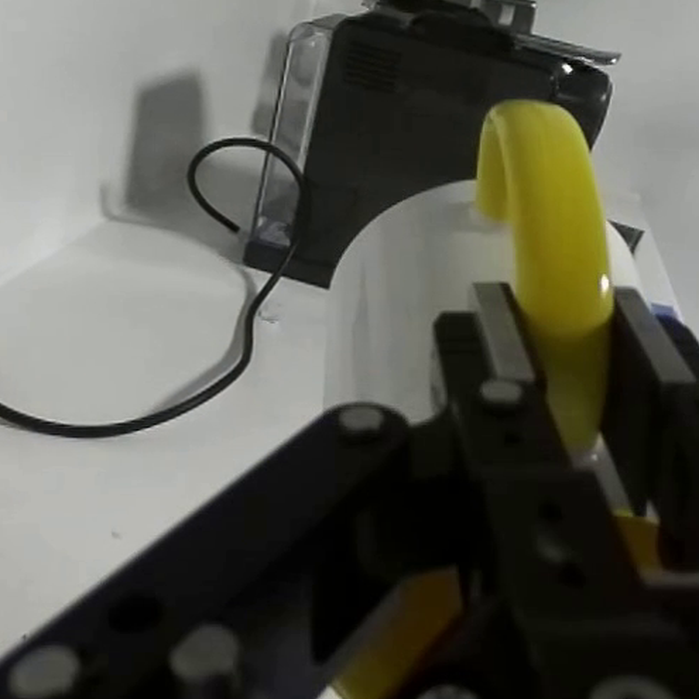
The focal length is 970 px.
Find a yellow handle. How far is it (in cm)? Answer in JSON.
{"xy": [540, 194], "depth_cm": 16.2}
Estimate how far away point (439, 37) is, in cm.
80.5
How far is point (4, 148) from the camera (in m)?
0.69
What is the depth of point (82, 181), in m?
0.84
